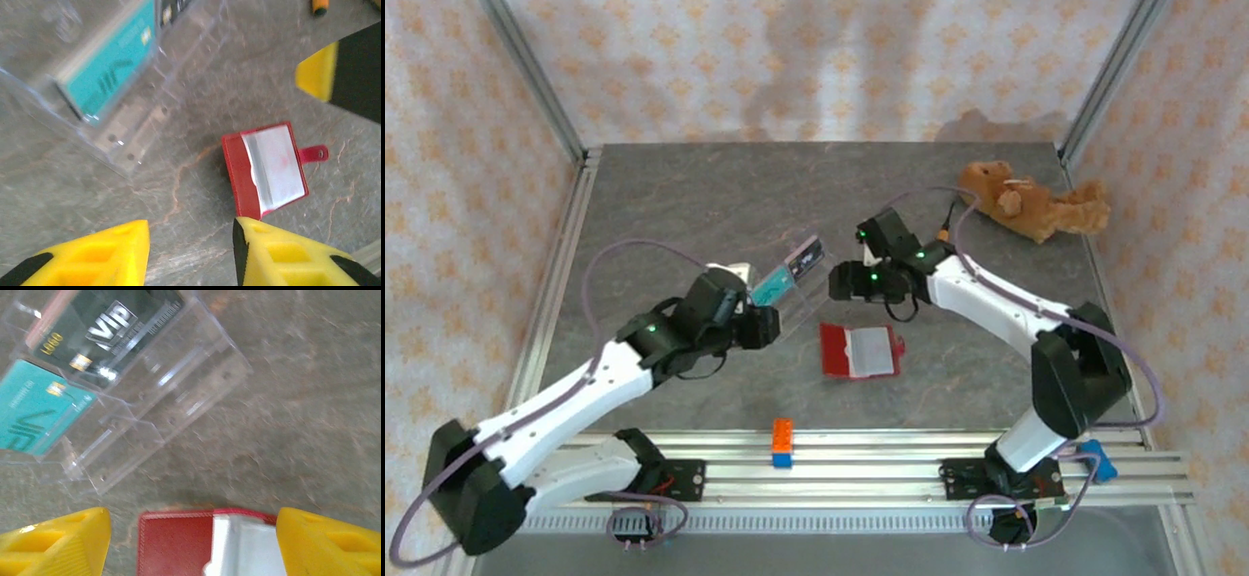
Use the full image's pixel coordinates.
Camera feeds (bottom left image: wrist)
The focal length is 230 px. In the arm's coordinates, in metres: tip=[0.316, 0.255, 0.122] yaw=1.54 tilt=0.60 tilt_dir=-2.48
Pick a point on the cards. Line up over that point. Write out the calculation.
Cards: pixel (113, 326)
Going straight down, the gripper lands at: (245, 473)
Offset right in the picture ≈ -0.065 m
Offset up in the picture ≈ 0.100 m
Picture right, in the arm's axes = (cos(yaw), sin(yaw)) = (cos(1.54), sin(1.54)) = (0.031, 1.000)
Picture up, in the arm's axes = (-sin(yaw), cos(yaw)) = (-1.000, 0.031)
Move = offset right × picture right + offset up × picture up = -0.065 × (0.031, 1.000) + 0.100 × (-1.000, 0.031) = (-0.102, -0.062) m
Target = tip + move = (0.316, 0.255) + (-0.102, -0.062) = (0.214, 0.193) m
Distance to move = √((-0.102)² + (-0.062)²) = 0.119 m
Lined up before the move (within 0.02 m)? 0.119 ≥ 0.02, so no
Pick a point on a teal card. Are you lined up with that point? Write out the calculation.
Teal card: pixel (41, 411)
Going straight down, the gripper lands at: (245, 473)
Offset right in the picture ≈ -0.135 m
Offset up in the picture ≈ 0.050 m
Picture right, in the arm's axes = (cos(yaw), sin(yaw)) = (cos(1.54), sin(1.54)) = (0.031, 1.000)
Picture up, in the arm's axes = (-sin(yaw), cos(yaw)) = (-1.000, 0.031)
Move = offset right × picture right + offset up × picture up = -0.135 × (0.031, 1.000) + 0.050 × (-1.000, 0.031) = (-0.054, -0.133) m
Target = tip + move = (0.316, 0.255) + (-0.054, -0.133) = (0.262, 0.122) m
Distance to move = √((-0.054)² + (-0.133)²) = 0.144 m
Lined up (within 0.02 m)? 0.144 ≥ 0.02, so no
